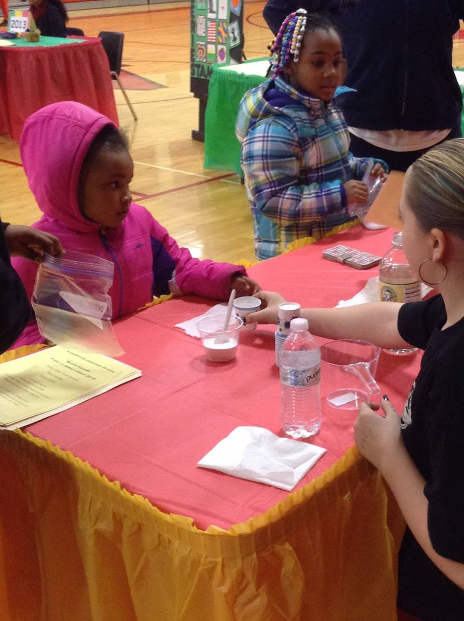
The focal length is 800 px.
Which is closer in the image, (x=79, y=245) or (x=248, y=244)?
(x=79, y=245)

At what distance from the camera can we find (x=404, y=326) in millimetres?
1651

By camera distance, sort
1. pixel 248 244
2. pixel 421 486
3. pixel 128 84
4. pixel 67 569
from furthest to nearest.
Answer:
pixel 128 84 > pixel 248 244 > pixel 67 569 > pixel 421 486

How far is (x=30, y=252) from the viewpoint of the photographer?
65.8 inches

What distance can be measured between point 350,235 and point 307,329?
2.96 ft

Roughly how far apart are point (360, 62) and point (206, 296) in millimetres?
1264

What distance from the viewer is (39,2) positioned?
25.4ft

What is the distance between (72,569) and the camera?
1444mm

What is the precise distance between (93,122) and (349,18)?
134cm

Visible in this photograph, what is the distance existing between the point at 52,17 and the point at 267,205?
20.4ft

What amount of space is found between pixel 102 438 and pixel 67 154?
71 centimetres

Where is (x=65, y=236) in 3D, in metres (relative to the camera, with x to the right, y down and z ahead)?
(-0.40, -0.18, 1.94)

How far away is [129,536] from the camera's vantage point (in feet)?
4.18

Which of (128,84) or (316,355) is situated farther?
(128,84)

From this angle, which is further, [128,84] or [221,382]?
[128,84]

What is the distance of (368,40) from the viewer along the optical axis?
280 cm

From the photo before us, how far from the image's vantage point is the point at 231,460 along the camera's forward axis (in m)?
1.34

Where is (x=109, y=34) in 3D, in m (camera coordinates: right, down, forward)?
(-1.12, -2.54, 7.47)

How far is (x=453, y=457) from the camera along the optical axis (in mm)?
1084

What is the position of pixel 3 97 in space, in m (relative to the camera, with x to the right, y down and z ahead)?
(-2.01, -1.88, 7.24)

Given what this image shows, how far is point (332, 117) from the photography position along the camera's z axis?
8.24ft

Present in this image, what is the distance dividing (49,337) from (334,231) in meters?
1.11

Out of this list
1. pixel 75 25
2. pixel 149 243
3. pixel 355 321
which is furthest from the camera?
pixel 75 25
